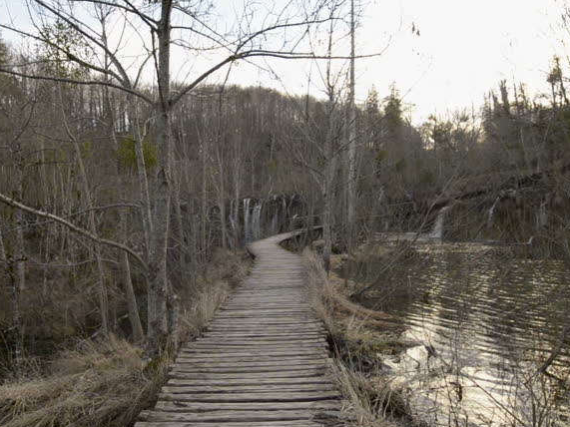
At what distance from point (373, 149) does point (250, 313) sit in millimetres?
13655

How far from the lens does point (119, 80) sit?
4397 mm

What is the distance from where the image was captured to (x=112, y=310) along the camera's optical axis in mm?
15367

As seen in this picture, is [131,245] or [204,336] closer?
[204,336]

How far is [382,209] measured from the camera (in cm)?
1663

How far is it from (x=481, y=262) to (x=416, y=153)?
22893 mm

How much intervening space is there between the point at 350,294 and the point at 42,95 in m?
7.82

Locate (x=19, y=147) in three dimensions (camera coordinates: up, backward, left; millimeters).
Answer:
(1205, -7862, 4801)

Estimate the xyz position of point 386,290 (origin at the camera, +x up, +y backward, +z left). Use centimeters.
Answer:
(-193, -1170, -250)

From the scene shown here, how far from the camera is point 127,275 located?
10.8 metres

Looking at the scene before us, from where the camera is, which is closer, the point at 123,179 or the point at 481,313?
the point at 481,313

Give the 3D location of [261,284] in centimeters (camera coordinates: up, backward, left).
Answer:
(-157, -1002, 54)

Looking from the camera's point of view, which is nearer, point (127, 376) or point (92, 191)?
point (127, 376)

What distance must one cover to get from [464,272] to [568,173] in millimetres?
4616

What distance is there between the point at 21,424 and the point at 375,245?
9.95 m

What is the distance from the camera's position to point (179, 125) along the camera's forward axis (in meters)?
18.1

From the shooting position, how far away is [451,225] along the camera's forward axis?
9.43 metres

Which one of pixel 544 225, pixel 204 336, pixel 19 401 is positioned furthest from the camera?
pixel 544 225

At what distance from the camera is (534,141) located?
2839 centimetres

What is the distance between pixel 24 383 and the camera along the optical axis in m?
4.92

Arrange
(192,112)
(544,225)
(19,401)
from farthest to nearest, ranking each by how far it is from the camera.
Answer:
(192,112) → (544,225) → (19,401)

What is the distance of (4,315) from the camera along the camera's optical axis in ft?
44.0

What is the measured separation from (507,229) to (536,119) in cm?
1815
